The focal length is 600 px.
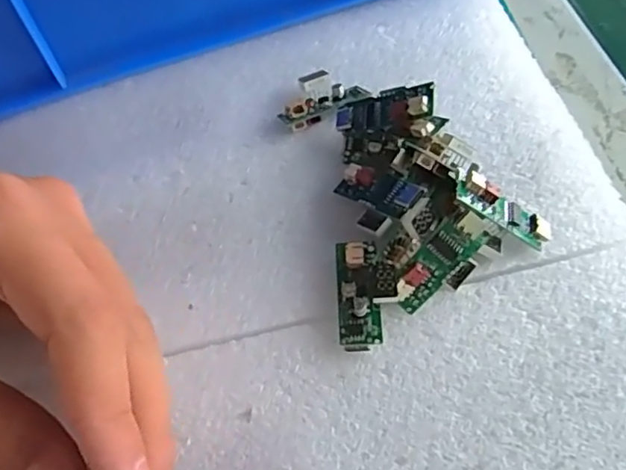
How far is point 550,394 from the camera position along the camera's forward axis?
19.3 centimetres

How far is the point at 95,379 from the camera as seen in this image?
13.7cm

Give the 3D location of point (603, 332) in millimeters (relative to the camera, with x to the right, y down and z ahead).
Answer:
(96, 32, 201)

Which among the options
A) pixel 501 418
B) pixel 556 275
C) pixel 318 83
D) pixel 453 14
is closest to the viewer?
pixel 501 418

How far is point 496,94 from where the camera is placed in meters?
0.26

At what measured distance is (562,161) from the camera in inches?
9.26

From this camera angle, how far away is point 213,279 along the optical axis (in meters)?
0.22

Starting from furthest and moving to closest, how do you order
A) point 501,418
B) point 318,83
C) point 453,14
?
point 453,14 → point 318,83 → point 501,418

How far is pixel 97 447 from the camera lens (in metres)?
0.13

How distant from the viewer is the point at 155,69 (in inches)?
10.39

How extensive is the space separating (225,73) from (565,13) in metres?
0.19

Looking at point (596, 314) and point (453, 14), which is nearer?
point (596, 314)

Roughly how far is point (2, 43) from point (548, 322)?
0.766ft

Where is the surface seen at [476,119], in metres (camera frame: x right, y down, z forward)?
(0.067, -0.047, 0.249)

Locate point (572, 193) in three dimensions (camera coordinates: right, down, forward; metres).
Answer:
(0.097, -0.015, 0.228)

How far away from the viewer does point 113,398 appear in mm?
139

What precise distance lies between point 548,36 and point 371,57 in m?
0.11

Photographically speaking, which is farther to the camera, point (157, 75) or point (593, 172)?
point (157, 75)

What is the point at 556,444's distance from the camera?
0.612 ft

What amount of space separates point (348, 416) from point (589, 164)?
13.5 centimetres

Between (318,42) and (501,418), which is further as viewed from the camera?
(318,42)

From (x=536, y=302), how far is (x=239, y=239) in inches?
4.22

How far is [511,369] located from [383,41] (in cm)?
15.5
